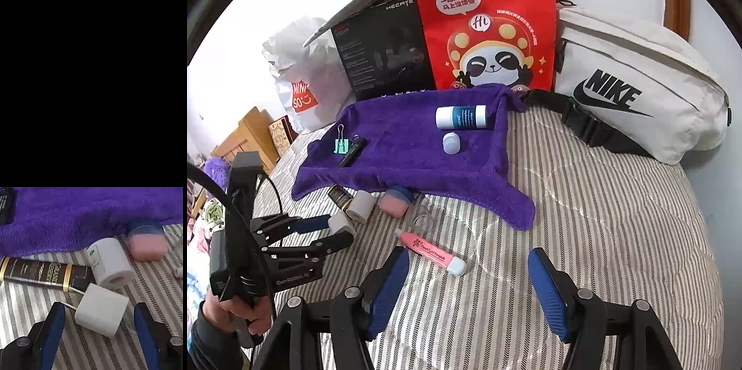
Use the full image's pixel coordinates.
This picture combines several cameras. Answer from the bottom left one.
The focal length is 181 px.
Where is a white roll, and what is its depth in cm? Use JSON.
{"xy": [110, 262], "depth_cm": 12.6}
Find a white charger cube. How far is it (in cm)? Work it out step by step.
Location: (101, 314)
Edges: (80, 302), (122, 318)
Span in pixels = √((122 − 80)² + (318 − 302)²) = 45 px
True span ≈ 2.8 cm
Distance from the camera = focal length × true span ÷ span in pixels = 181 × 2.8 ÷ 45 = 11.3 cm
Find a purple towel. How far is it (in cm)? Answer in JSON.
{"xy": [73, 197], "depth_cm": 19.3}
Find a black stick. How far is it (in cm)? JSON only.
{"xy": [1, 208], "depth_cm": 16.6}
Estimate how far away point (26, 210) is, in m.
0.179
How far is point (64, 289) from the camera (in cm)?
13.3
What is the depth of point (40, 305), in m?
0.131
